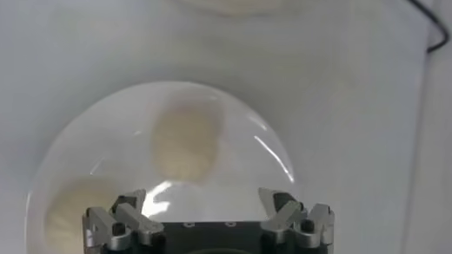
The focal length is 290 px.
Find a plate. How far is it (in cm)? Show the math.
Pixel: (249, 165)
Opposite edges: (30, 212), (270, 127)
Size in the image = √((270 - 30)² + (212 - 127)²) = 255 px
Real size ≈ 27.8 cm
Distance = focal length × real size / size in the image = 290 × 27.8 / 255 = 31.6 cm
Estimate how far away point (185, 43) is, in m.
0.339
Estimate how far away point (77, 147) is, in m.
0.305
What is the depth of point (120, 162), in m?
0.319
